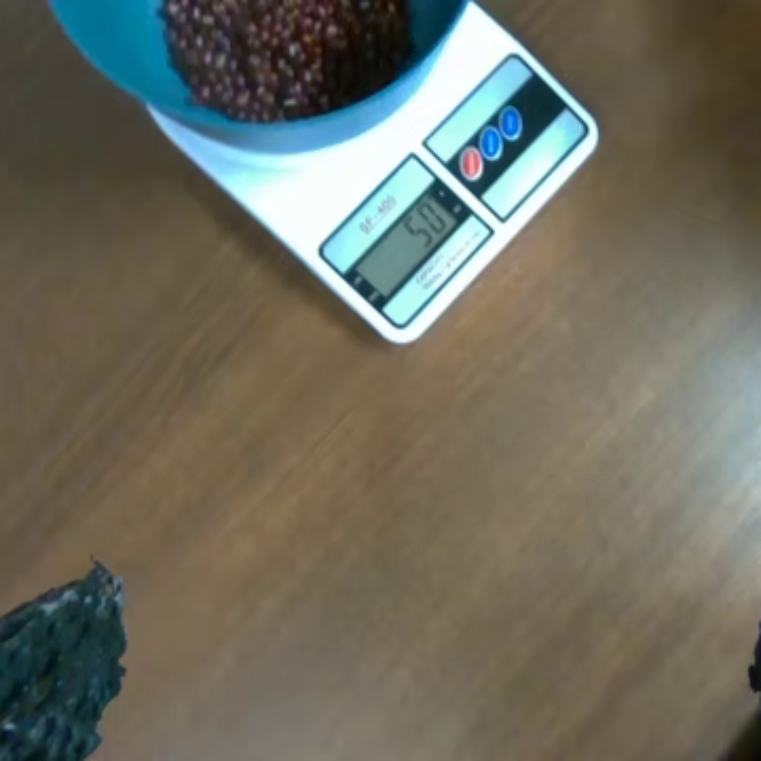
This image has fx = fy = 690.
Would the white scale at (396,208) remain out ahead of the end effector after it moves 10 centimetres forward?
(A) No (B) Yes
B
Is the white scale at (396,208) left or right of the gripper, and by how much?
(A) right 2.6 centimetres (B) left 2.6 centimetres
B
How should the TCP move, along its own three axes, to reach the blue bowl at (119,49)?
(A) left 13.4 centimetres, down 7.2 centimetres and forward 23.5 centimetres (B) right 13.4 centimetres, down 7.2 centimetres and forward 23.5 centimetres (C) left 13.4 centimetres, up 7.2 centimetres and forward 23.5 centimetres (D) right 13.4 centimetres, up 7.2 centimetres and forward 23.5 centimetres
C
